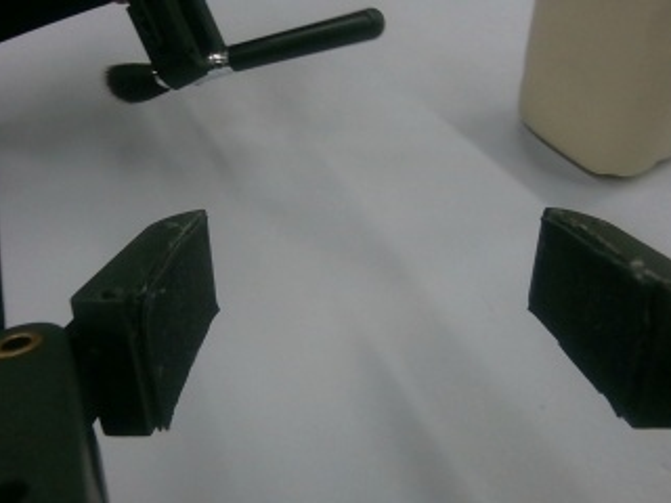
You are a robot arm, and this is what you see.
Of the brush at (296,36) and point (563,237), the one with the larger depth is the brush at (296,36).
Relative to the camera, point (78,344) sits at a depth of 7.0 centimeters.
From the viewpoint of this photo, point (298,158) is 27.8 centimeters away.
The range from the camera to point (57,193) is 29.0 centimeters.
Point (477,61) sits 31.4 centimeters from the camera.
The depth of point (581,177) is 23.5 centimeters.
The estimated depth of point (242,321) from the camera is 21.1 centimeters.
